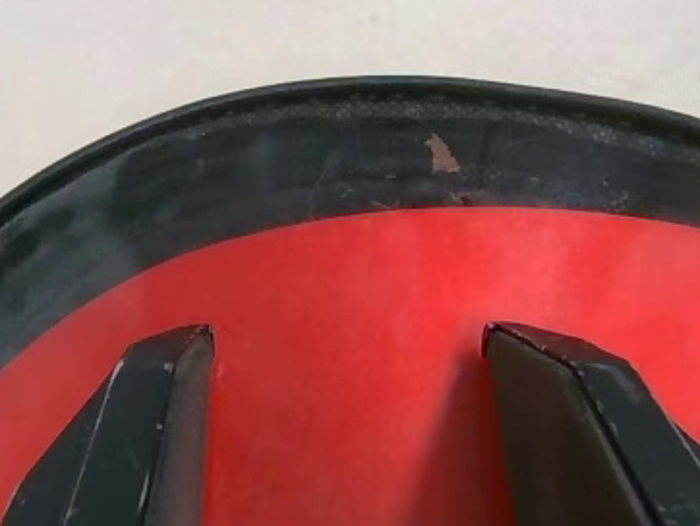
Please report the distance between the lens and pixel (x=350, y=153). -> 12.6 centimetres.
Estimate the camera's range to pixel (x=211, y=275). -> 11.6 centimetres.
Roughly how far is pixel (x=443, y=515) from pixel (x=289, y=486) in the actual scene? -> 2.0 centimetres.
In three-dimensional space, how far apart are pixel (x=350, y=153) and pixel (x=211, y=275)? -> 3.1 centimetres.
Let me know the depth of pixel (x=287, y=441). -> 10.1 centimetres.
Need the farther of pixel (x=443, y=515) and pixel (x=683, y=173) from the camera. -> Pixel (x=683, y=173).
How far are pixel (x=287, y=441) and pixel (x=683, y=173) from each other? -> 7.3 centimetres.
